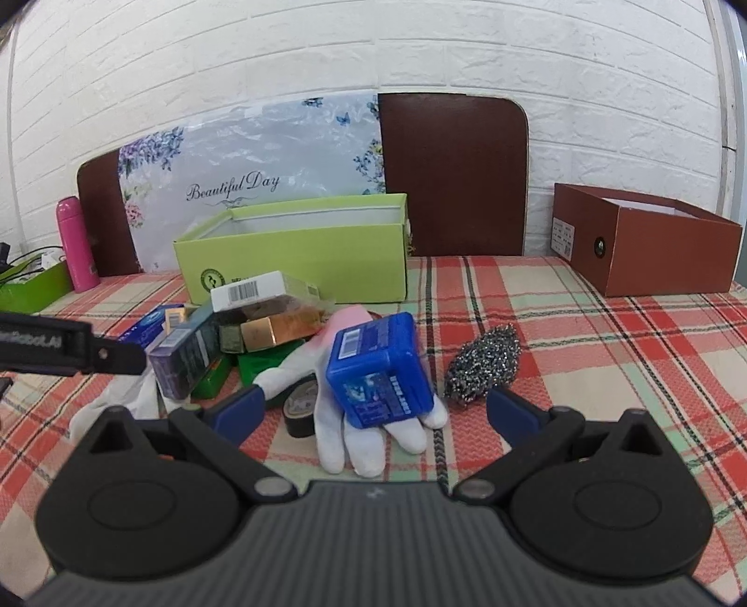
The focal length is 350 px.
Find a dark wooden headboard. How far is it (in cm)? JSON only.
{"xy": [455, 150], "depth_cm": 44.8}
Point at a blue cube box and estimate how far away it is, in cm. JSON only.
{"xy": [377, 378], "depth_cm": 20.2}
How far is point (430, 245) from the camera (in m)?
0.512
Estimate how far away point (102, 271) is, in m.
0.592
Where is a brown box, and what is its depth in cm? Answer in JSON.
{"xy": [631, 243], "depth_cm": 31.3}
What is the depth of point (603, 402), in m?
0.221
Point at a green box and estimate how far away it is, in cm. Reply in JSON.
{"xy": [346, 245], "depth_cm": 35.0}
